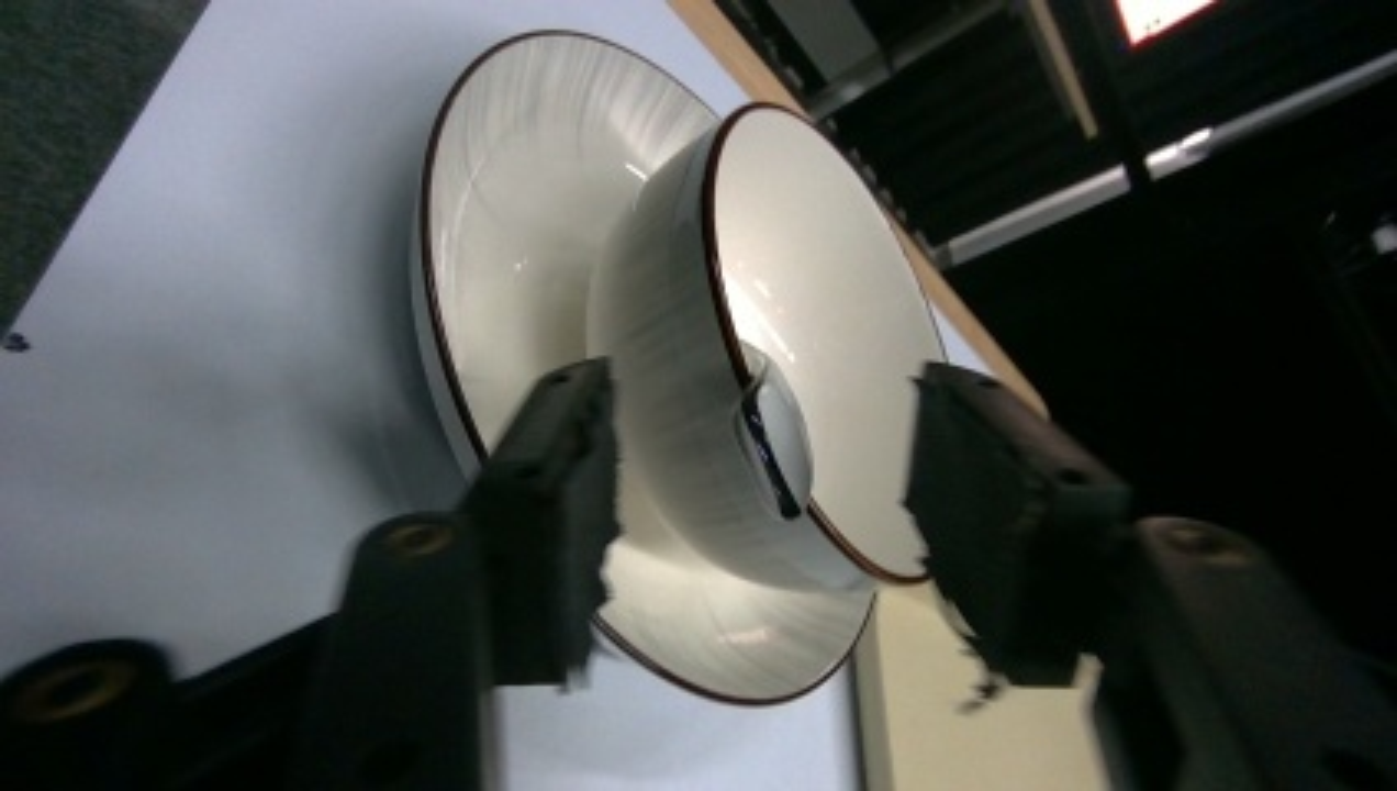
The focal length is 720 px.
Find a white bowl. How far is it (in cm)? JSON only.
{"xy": [782, 308], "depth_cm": 21.9}
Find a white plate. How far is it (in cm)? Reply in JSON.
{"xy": [565, 120], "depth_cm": 20.2}
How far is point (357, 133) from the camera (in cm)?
16.1
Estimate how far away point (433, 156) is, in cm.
13.4
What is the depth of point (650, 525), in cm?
16.3
